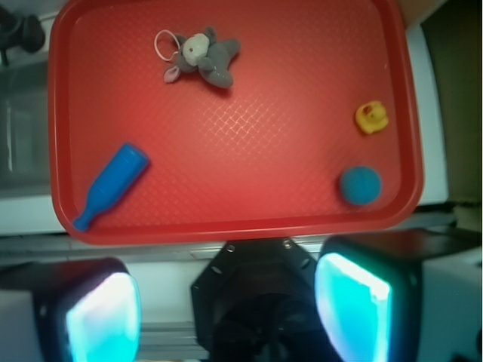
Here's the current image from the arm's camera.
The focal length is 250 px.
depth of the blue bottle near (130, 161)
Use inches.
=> 9.8
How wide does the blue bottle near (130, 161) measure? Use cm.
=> 3.1
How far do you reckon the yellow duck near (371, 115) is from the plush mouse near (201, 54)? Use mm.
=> 185
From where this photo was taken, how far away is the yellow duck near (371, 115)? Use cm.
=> 25.6
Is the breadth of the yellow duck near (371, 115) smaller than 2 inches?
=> yes
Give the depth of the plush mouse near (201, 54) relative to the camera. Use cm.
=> 23.4
